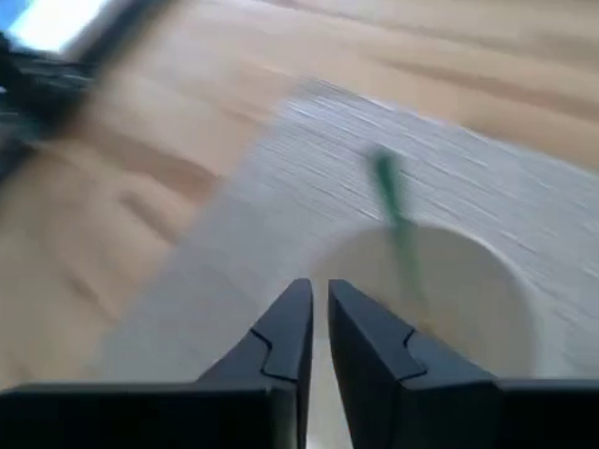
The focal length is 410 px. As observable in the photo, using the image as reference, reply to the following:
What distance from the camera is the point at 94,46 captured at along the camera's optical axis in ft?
1.913

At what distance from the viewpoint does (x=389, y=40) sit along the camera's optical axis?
382 mm

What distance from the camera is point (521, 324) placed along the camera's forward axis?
7.93 inches

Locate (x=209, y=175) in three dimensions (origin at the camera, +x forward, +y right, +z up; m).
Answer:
(0.411, -0.093, 0.050)

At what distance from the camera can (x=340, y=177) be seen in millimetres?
338

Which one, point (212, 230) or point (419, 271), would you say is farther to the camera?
point (212, 230)

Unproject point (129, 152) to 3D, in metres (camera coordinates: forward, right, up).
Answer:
(0.476, -0.204, 0.086)

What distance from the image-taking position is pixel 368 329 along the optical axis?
2.97 inches

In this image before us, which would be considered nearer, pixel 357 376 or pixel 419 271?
pixel 357 376

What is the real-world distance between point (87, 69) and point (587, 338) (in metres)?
0.659

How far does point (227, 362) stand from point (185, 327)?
28.7 centimetres

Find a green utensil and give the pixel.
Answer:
[391, 205]

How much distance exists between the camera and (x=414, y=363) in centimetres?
6.3

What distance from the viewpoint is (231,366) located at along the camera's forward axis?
0.202 feet

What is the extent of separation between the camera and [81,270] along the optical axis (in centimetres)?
42.6

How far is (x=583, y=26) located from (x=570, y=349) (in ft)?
0.807

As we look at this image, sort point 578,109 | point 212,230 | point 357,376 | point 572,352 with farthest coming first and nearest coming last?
point 212,230 → point 578,109 → point 572,352 → point 357,376

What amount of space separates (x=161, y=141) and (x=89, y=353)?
23.8cm
